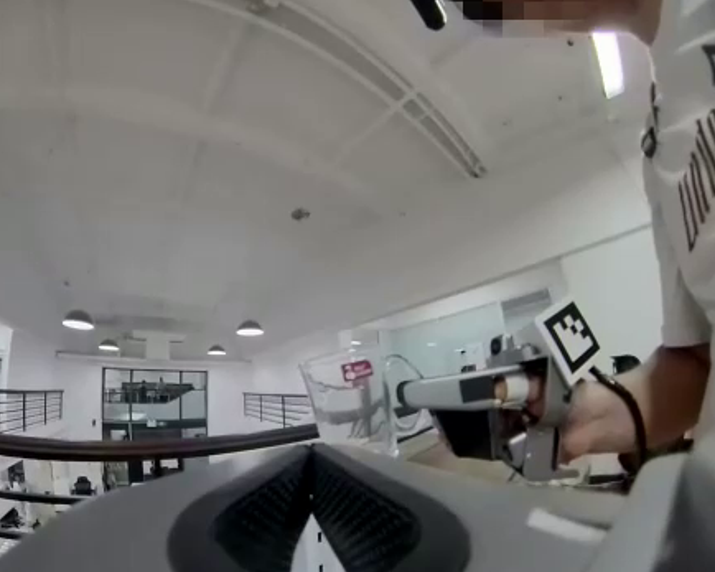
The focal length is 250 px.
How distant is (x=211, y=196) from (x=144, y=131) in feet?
3.767

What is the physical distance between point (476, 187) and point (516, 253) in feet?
3.129

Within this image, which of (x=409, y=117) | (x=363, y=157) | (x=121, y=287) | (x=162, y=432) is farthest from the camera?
(x=162, y=432)

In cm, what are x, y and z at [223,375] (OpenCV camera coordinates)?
(-336.6, 223.0, 538.8)

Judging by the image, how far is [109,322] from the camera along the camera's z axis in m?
4.111

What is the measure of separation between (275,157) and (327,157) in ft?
1.850

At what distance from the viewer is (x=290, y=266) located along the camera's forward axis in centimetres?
457.4

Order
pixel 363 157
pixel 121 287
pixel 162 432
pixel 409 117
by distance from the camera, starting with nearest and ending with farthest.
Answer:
pixel 409 117, pixel 363 157, pixel 121 287, pixel 162 432

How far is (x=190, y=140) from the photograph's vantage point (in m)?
2.028

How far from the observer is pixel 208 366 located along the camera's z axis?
17.239ft

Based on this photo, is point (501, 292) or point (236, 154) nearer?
point (236, 154)

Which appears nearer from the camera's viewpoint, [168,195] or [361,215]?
[168,195]

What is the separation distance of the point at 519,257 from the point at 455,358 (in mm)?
2349

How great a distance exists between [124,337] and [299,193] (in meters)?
5.520

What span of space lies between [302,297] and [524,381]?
458.7 centimetres

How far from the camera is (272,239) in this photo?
3824mm

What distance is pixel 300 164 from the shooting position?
267.1 centimetres

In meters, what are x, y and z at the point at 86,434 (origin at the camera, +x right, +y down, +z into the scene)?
(-6.677, 3.572, 3.179)

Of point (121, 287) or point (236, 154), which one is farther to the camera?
point (121, 287)

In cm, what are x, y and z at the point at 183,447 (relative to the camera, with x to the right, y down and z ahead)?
(-62.8, 59.6, 65.0)

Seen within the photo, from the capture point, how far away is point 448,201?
10.662ft

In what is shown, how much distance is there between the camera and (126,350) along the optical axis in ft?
14.353

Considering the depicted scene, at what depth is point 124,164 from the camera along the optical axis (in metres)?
1.904
